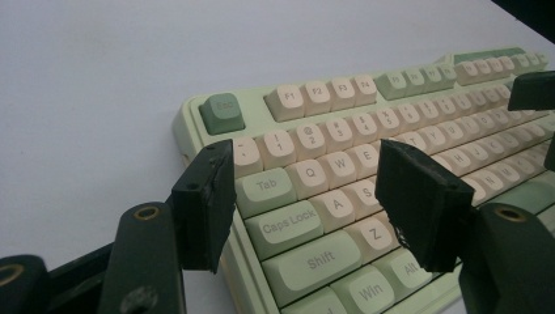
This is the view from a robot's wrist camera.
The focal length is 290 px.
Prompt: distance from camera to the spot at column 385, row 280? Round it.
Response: Measured from the camera, the spot at column 385, row 280 is 12 centimetres away.

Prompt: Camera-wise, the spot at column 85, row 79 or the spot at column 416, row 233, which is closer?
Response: Out of the spot at column 85, row 79 and the spot at column 416, row 233, closest to the camera is the spot at column 416, row 233.

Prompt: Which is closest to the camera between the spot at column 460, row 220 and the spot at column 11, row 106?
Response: Depth-wise, of the spot at column 460, row 220 and the spot at column 11, row 106, the nearer is the spot at column 460, row 220.

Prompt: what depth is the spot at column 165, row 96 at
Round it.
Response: The spot at column 165, row 96 appears at a camera distance of 19 centimetres.

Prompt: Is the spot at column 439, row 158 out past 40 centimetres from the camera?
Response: No

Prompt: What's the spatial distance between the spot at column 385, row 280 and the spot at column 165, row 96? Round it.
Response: The real-world distance between the spot at column 385, row 280 and the spot at column 165, row 96 is approximately 17 centimetres.

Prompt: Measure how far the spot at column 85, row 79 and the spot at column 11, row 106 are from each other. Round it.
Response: As the crow flies, the spot at column 85, row 79 to the spot at column 11, row 106 is 4 centimetres.

